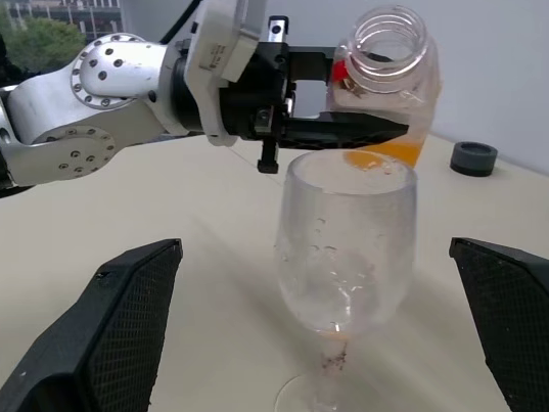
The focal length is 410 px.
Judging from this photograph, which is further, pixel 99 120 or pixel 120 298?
pixel 99 120

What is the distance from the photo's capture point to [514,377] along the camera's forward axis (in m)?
0.08

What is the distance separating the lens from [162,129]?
0.28 m

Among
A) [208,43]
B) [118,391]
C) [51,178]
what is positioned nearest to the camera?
[118,391]

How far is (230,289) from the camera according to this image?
1.254ft

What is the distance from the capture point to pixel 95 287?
7.3 cm

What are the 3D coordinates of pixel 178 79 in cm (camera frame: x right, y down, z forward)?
(-5.8, -7.7, 24.6)

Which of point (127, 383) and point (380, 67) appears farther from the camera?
point (380, 67)

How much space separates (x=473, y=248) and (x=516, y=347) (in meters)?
0.03

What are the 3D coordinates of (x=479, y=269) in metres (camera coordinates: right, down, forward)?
(0.047, 0.015, 0.091)

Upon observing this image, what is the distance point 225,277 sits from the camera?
39.8cm

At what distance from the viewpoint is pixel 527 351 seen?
7.3 centimetres

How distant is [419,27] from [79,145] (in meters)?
0.21

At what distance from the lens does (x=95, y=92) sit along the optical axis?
25.1cm

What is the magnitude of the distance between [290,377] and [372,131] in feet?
0.62

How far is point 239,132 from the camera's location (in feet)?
0.83

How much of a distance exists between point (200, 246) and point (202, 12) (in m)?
0.30
